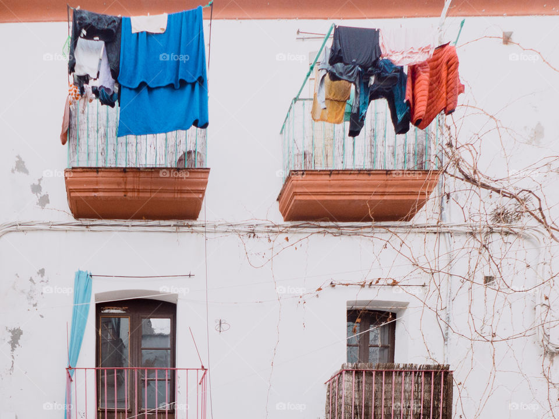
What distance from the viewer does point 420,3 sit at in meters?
7.87

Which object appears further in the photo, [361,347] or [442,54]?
[361,347]

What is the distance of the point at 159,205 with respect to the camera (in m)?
7.11

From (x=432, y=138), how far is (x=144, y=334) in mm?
4247

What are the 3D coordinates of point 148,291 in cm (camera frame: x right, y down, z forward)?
(-154, 97, 739)

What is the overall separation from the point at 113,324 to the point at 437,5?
5659mm

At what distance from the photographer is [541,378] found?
7.37m

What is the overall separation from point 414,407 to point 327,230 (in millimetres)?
2234

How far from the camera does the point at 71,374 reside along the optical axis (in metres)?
7.11

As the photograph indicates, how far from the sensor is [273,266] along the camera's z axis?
7.48m

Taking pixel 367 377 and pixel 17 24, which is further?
pixel 17 24

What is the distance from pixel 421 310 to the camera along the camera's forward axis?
295 inches

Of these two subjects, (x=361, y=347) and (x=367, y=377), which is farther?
(x=361, y=347)

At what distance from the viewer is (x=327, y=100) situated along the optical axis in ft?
22.0

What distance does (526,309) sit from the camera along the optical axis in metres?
7.46

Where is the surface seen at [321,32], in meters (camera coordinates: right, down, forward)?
(0.52, -2.23, 7.89)

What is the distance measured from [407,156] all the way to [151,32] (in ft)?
10.5

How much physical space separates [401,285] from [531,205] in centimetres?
186

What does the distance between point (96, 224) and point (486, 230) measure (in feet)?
15.2

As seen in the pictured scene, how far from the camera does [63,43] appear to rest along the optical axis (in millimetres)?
7711

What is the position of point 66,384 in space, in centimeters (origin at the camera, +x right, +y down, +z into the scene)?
(-241, 198, 707)
